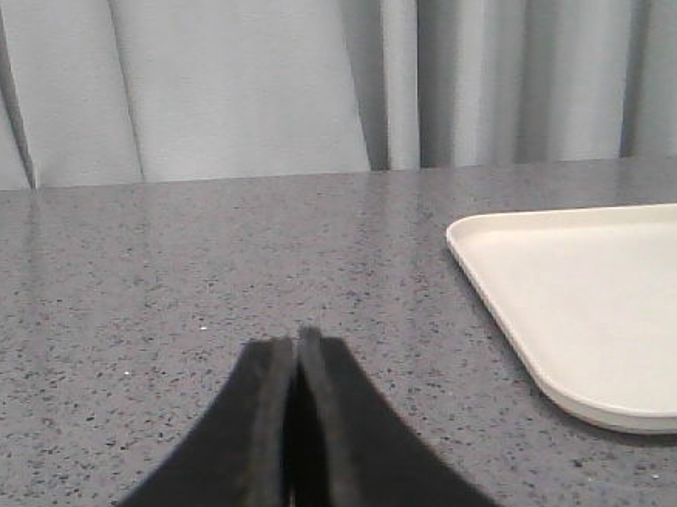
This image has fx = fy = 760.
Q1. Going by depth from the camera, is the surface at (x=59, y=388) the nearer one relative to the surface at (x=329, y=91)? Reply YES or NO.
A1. YES

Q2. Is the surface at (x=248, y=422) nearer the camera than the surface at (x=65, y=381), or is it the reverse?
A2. In the depth comparison of the surface at (x=248, y=422) and the surface at (x=65, y=381), the closer one is the surface at (x=248, y=422).

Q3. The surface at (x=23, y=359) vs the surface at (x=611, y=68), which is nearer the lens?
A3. Looking at the surface at (x=23, y=359) and the surface at (x=611, y=68), what sits nearer the lens is the surface at (x=23, y=359).

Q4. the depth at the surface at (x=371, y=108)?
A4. Seen from the camera, the surface at (x=371, y=108) lies at a depth of 25.4in.

